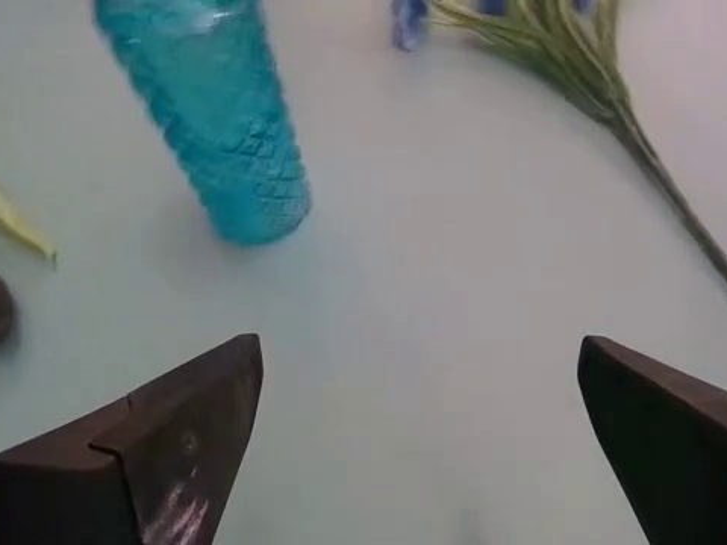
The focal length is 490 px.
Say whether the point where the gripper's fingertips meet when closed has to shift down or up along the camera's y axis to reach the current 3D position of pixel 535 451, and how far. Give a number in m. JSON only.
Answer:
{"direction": "down", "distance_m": 0.052}

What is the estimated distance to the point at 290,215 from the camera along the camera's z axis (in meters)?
0.243

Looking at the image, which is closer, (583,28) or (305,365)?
(305,365)

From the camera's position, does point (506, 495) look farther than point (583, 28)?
No

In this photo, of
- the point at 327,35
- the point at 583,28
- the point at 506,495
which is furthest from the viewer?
the point at 327,35

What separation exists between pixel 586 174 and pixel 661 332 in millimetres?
93

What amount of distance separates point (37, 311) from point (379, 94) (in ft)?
0.723

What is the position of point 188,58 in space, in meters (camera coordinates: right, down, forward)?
(-0.058, -0.071, 0.163)

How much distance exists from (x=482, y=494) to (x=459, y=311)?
0.078 meters

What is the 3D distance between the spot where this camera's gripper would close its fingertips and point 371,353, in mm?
111

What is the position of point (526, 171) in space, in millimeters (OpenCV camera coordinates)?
(88, -54, 262)

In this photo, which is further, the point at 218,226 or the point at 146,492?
the point at 218,226

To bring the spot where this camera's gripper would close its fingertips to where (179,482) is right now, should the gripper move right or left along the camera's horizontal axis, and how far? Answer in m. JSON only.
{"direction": "left", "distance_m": 0.041}

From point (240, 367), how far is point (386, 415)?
0.124m

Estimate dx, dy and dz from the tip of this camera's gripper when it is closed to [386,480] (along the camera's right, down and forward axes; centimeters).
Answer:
(-0.5, 6.3, 8.2)

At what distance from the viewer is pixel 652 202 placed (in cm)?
24.5

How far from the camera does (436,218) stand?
251mm

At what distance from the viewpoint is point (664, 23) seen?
31.5 cm

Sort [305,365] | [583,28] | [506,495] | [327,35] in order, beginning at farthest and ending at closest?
[327,35] → [583,28] → [305,365] → [506,495]

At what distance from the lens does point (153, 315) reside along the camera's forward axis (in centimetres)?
23.5

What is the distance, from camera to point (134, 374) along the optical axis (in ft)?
0.725

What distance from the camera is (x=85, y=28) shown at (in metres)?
0.354

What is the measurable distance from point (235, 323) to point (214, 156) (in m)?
0.077

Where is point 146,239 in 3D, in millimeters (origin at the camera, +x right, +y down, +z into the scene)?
(-113, -17, 257)

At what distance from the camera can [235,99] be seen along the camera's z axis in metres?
0.180

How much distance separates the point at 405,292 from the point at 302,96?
152mm

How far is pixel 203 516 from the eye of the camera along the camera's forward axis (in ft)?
0.264
